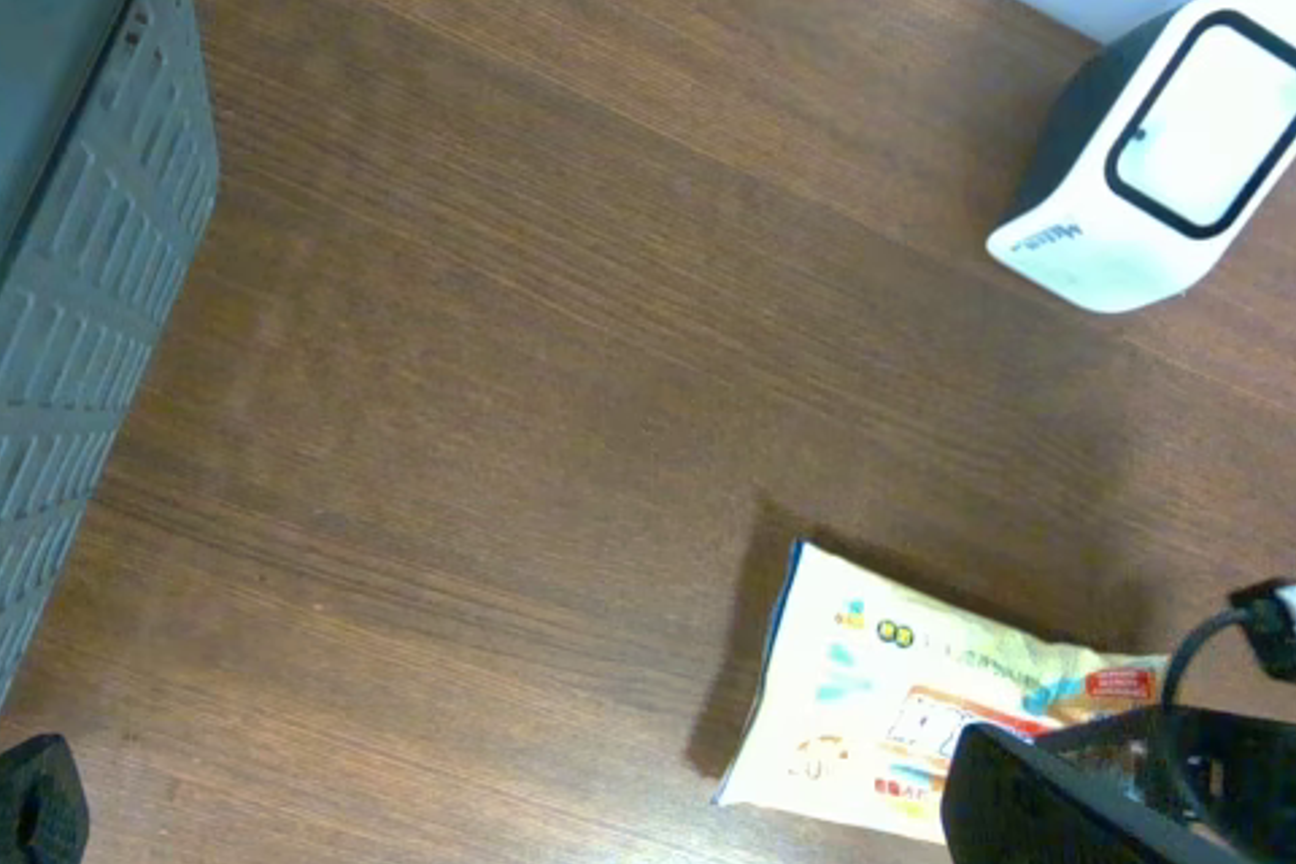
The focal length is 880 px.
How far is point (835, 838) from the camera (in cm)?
46.1
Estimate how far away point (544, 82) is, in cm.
43.4
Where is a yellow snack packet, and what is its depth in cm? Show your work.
Pixel: (892, 670)
Edge pixels: (908, 834), (976, 618)
Span in pixels = √((976 − 908)² + (834 − 618)²) = 226 px
Real span ≈ 11.8 cm
Distance from the camera = focal length × real span / span in pixels = 880 × 11.8 / 226 = 45.9 cm
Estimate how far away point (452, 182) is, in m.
0.428
